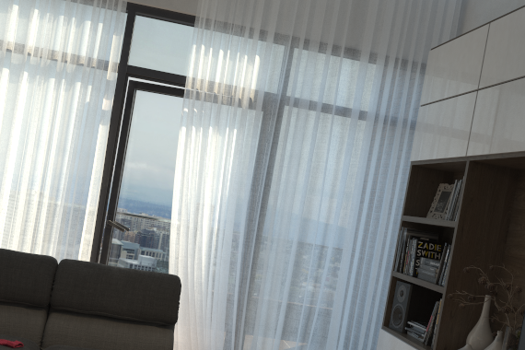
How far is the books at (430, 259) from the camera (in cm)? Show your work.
Edge pixels: (428, 240), (428, 281)
True size ≈ 27.2 cm
Size in the image = 281 - 240 = 41 px
Focal length ≈ 820 px
Depth = focal length * true size / size in the image = 820 * 27.2 / 41 = 544.0 cm
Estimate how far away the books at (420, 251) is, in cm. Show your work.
Edge pixels: (424, 237), (413, 276)
True size ≈ 27.5 cm
Size in the image = sqrt((424 - 413)^2 + (276 - 237)^2) = 41 px
Depth = focal length * true size / size in the image = 820 * 27.5 / 41 = 550.0 cm
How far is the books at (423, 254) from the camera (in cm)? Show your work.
Edge pixels: (416, 238), (416, 277)
True size ≈ 26.3 cm
Size in the image = 277 - 238 = 39 px
Depth = focal length * true size / size in the image = 820 * 26.3 / 39 = 553.0 cm
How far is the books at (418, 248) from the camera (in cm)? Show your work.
Edge pixels: (397, 238), (443, 252)
True size ≈ 33.1 cm
Size in the image = sqrt((443 - 397)^2 + (252 - 238)^2) = 48 px
Depth = focal length * true size / size in the image = 820 * 33.1 / 48 = 565.5 cm
